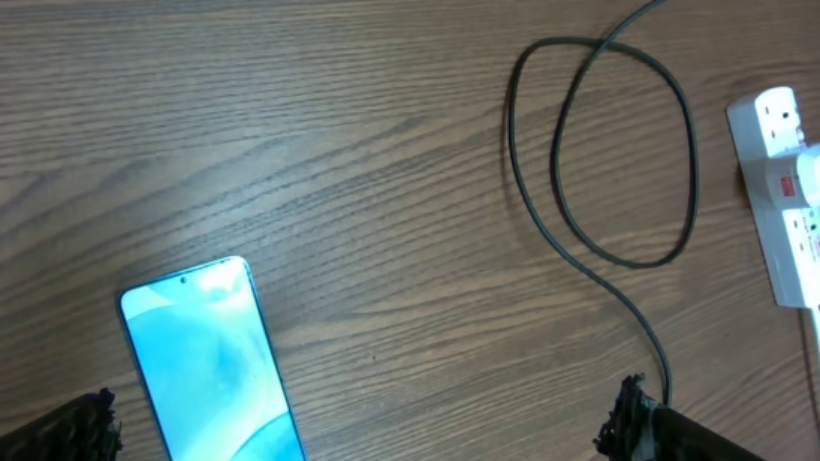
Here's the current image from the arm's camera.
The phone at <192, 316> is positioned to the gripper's left.
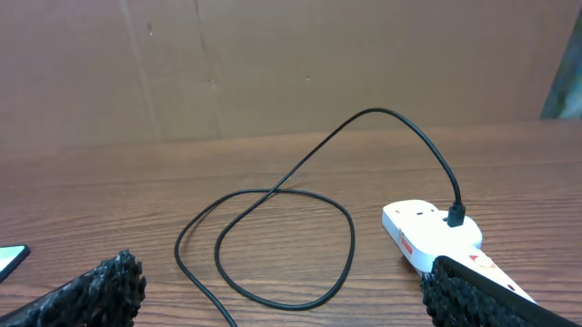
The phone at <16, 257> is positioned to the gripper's left.
